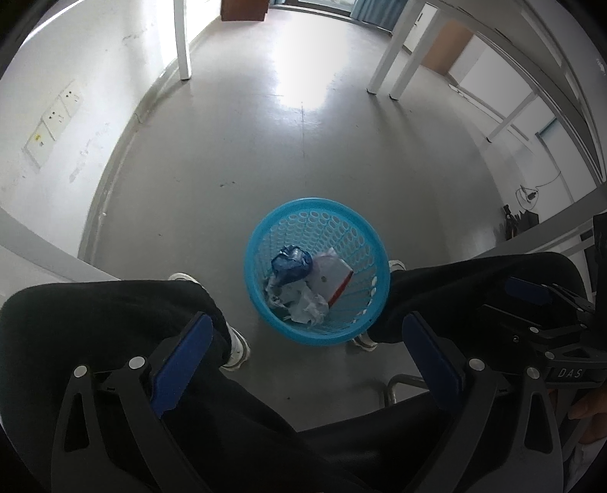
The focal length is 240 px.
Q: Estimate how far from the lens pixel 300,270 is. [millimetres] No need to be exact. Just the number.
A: 542
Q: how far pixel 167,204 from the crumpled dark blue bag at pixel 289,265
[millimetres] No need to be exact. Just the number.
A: 447
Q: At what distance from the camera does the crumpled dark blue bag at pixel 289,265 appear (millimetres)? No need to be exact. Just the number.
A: 532
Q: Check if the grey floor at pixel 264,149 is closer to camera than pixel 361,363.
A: nope
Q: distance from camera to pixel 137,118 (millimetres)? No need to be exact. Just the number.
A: 696
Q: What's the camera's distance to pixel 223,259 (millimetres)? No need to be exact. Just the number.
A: 622
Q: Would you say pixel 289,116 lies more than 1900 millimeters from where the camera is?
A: nope
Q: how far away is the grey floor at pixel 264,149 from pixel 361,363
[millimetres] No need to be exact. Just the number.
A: 761
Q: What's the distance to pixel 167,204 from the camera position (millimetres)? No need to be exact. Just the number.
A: 643
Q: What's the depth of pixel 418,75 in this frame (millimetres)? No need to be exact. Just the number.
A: 1438
